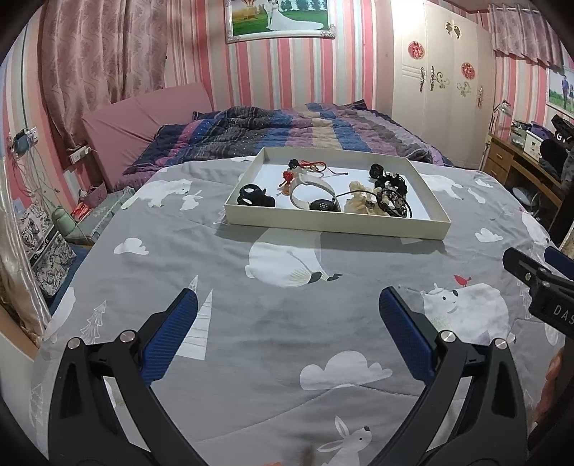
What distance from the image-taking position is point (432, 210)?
0.32m

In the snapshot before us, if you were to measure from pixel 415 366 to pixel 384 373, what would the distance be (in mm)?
123

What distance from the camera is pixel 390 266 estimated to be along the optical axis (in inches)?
9.75

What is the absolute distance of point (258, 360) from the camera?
0.17 meters

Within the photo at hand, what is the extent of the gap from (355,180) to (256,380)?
0.38 meters

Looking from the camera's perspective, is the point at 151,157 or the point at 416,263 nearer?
the point at 416,263

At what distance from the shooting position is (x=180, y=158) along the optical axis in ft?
4.05

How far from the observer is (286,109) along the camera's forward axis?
2.38 meters

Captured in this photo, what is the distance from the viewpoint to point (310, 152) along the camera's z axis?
1.512 feet

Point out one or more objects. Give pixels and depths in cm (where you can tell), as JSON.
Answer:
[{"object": "striped purple-blue quilt", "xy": [287, 132], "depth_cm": 143.6}, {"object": "shallow white tray", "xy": [337, 226], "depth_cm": 29.0}, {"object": "black disc", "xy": [323, 205]}, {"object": "cream scrunchie", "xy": [362, 200], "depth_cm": 31.4}, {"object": "pink headboard cushion", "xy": [143, 121], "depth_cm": 136.0}, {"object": "grey bear-print bedspread", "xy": [250, 322], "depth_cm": 20.0}]

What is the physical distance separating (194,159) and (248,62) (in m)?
1.97

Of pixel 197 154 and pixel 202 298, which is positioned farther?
pixel 197 154

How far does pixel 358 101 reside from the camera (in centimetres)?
241.1

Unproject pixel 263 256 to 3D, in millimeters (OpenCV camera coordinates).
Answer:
(-28, 33, 269)

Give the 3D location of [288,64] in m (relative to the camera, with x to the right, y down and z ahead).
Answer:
(0.026, -2.039, 2.206)

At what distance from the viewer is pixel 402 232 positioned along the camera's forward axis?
27.8cm

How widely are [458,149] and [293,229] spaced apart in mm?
3009

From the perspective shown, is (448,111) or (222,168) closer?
(222,168)
